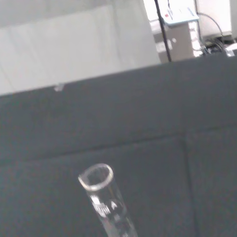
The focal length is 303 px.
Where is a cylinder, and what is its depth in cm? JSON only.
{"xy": [106, 207], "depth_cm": 26.8}
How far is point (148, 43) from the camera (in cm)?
195.9
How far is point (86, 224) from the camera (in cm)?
47.6
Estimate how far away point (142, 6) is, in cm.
182.7
